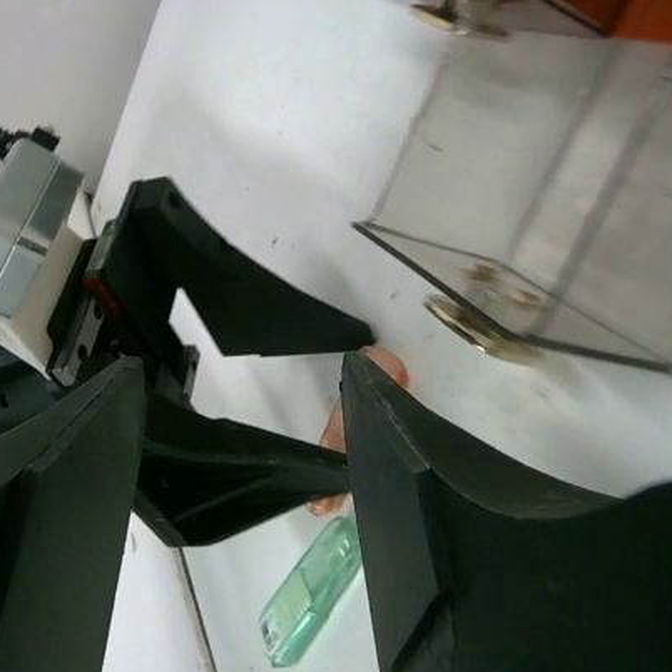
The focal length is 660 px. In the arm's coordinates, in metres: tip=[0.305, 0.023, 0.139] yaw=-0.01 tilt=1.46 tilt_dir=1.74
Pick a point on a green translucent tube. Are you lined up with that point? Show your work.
Green translucent tube: pixel (293, 617)
Going straight down, the gripper lands at: (575, 437)
Gap right in the picture ≈ -0.163 m
Gap up in the picture ≈ -0.047 m
Picture right, in the arm's axes = (cos(yaw), sin(yaw)) = (cos(-0.01), sin(-0.01)) = (1.000, -0.010)
Picture up, in the arm's axes = (-sin(yaw), cos(yaw)) = (0.010, 1.000)
Move = gap right * picture right + gap up * picture up = -0.163 * (1.000, -0.010) + (-0.047) * (0.010, 1.000) = (-0.163, -0.045) m
Goal = tip + move = (0.305, 0.023) + (-0.163, -0.045) = (0.142, -0.022) m
Length of the move = sqrt((-0.163)^2 + (-0.045)^2) = 0.169 m
Lined up (within 0.02 m)? 0.169 >= 0.02, so no
